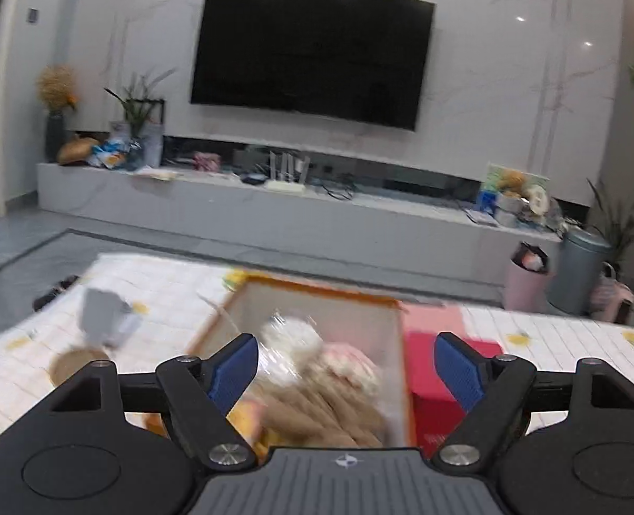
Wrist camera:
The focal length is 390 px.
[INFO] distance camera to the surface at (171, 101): 6.5 ft
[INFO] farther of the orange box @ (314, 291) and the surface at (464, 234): The surface at (464, 234)
